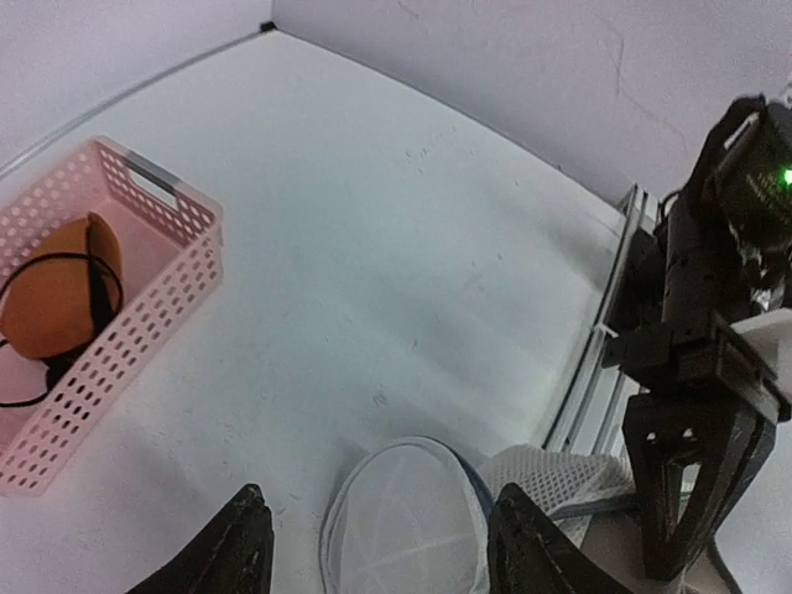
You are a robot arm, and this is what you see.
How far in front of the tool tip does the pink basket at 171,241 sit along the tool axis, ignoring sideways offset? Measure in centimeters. 30.6 centimeters.
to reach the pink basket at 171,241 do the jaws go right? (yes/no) No.
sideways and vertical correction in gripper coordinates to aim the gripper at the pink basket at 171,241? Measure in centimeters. Left: 21.2 centimeters / down: 3.3 centimeters.
